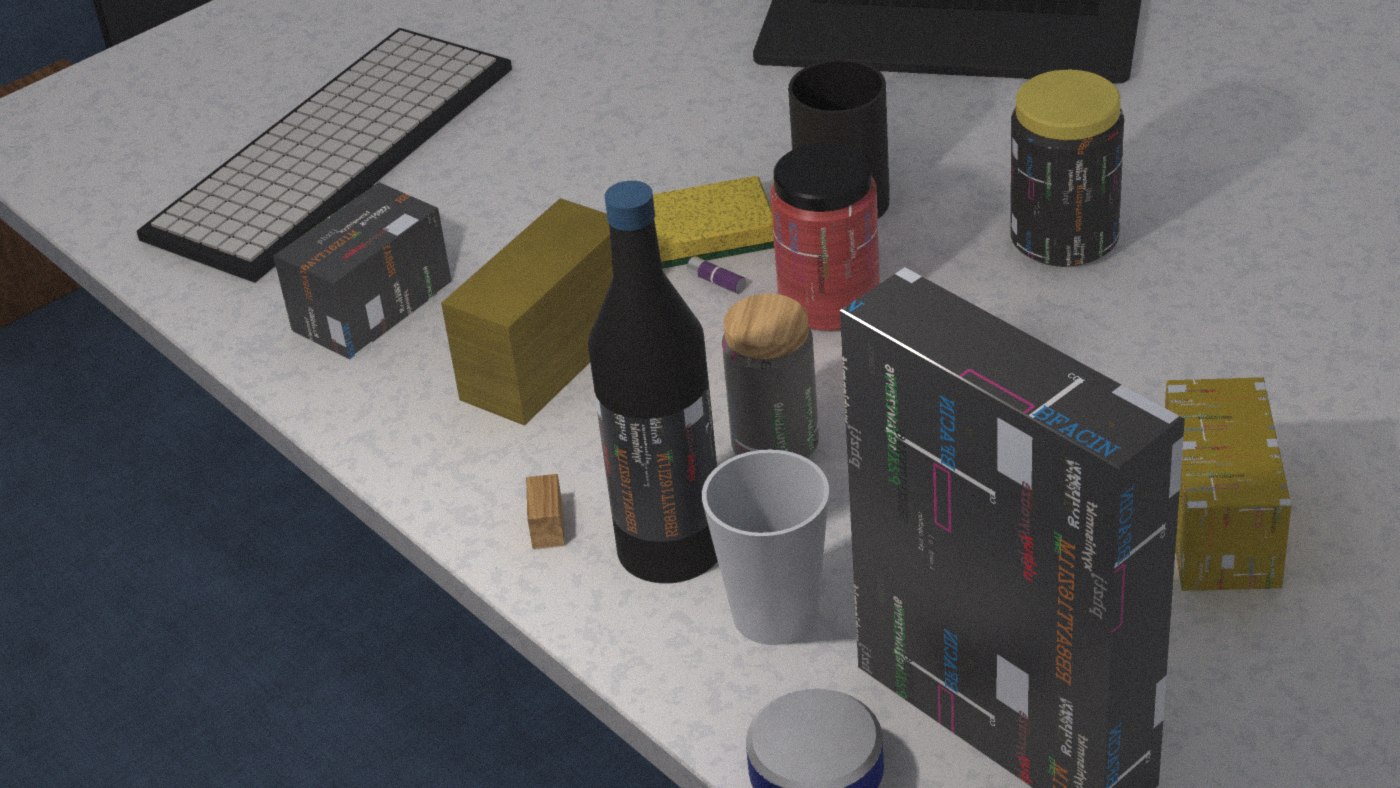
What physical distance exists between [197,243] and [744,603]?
659 mm

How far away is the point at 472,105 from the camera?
210.6 cm

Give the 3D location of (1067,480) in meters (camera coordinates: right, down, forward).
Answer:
(0.199, 0.047, 1.271)

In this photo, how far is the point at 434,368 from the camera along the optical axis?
1822 mm

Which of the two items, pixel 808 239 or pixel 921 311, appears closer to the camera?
pixel 921 311

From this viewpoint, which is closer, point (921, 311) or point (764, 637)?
point (921, 311)

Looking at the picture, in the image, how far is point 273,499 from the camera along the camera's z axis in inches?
106.16

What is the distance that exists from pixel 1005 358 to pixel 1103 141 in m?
0.523

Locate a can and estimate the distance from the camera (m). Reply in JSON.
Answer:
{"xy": [815, 742], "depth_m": 1.453}

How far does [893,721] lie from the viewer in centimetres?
150.7

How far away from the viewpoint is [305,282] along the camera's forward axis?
1.815 m

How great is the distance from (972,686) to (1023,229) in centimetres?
51.3

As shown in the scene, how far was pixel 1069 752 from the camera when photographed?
1404 mm

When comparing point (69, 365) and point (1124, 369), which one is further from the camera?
point (69, 365)

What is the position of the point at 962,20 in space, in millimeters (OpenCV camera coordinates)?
(238, -338, 2128)

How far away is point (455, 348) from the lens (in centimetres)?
175.3

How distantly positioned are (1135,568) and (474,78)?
1.005 m

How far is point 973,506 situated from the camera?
1.351m
